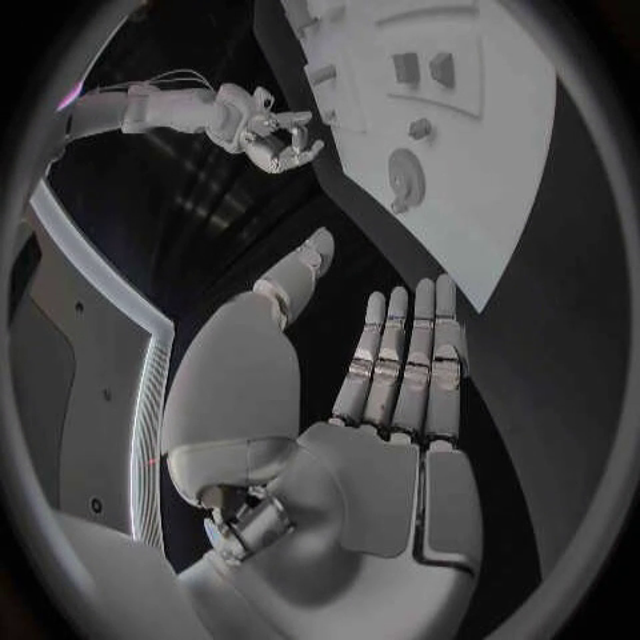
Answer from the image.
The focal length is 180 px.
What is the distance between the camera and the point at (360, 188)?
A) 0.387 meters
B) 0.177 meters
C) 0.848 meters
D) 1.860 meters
A) 0.387 meters
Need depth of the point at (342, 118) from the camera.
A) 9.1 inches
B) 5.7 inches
A) 9.1 inches
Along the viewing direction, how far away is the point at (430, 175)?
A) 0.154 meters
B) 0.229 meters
A) 0.154 meters
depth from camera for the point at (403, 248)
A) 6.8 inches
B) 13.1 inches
B) 13.1 inches
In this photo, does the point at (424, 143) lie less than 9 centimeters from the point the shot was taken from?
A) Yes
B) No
B) No
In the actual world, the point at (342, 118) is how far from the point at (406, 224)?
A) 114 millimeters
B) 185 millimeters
B) 185 millimeters
